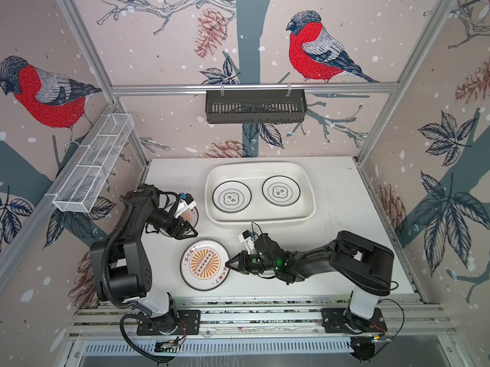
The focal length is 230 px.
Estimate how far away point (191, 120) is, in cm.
108.4
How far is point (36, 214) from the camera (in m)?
0.603
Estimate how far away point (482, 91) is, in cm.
60.8
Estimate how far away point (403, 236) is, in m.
0.948
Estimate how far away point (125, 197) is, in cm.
62.8
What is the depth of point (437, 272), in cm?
78.2
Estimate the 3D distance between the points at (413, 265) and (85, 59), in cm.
148.7
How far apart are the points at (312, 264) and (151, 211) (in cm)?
45.8
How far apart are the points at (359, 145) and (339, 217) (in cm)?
45.0
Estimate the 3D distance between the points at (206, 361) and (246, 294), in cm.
22.5
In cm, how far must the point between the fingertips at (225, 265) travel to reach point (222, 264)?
1.5
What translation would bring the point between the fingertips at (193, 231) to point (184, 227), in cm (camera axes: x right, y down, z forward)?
-1.0, -3.5, -8.4
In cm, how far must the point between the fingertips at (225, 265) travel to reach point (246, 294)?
12.9
